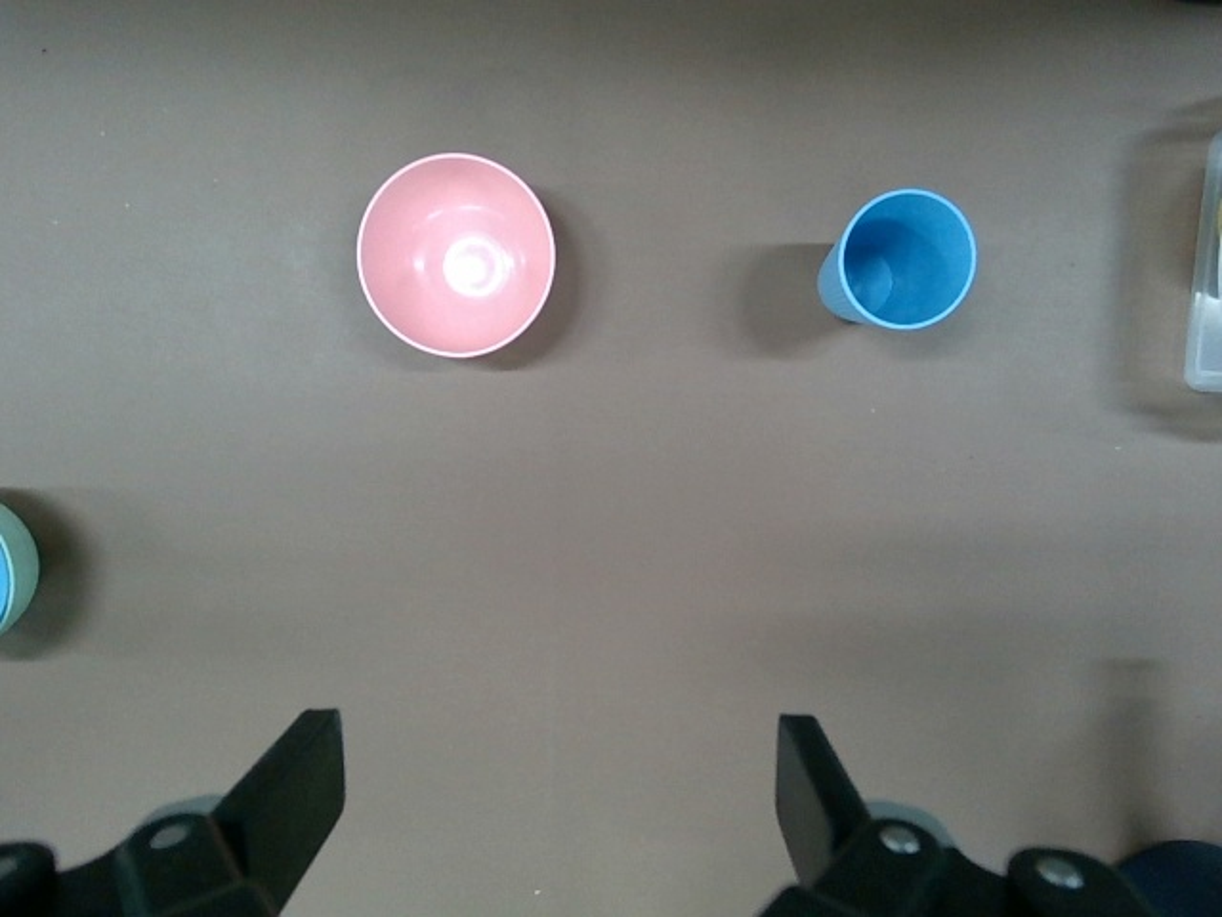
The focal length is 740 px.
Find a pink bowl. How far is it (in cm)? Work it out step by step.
Pixel: (455, 247)
Edges: (384, 184), (526, 326)
Span in pixels = sqrt((526 - 384)**2 + (326 - 184)**2) = 201 px
True span ~ 13.4 cm
Depth = focal length * true span / span in pixels = 740 * 13.4 / 201 = 49.3 cm
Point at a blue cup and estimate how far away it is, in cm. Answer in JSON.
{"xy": [898, 272], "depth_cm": 53.4}
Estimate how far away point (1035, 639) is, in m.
0.570
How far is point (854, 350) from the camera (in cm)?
55.3
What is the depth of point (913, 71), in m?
0.532
